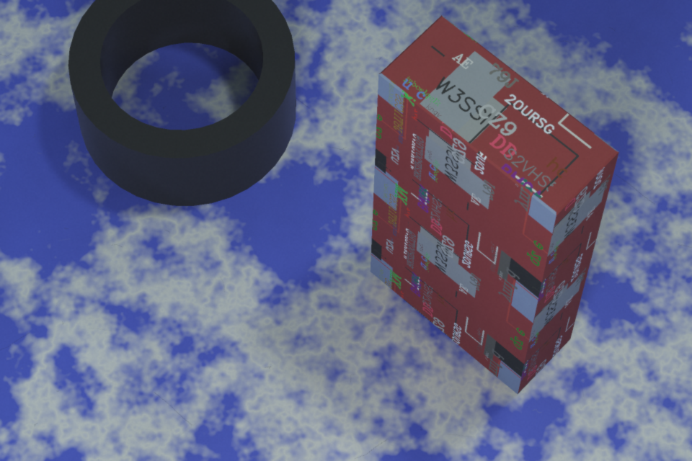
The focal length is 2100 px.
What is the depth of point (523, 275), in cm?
85.7
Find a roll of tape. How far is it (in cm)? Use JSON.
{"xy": [192, 153], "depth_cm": 95.7}
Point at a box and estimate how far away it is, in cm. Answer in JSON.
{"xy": [484, 202], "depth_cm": 83.3}
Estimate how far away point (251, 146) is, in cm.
97.0
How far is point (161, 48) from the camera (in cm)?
103.8
